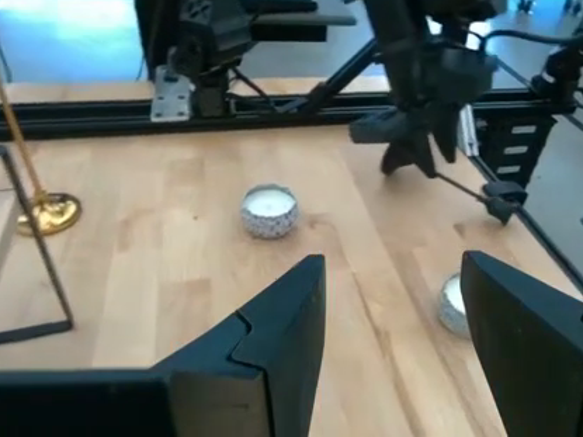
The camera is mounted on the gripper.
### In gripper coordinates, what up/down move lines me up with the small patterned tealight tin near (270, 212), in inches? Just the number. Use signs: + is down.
5.3

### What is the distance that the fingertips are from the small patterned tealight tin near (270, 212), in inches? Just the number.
15.2

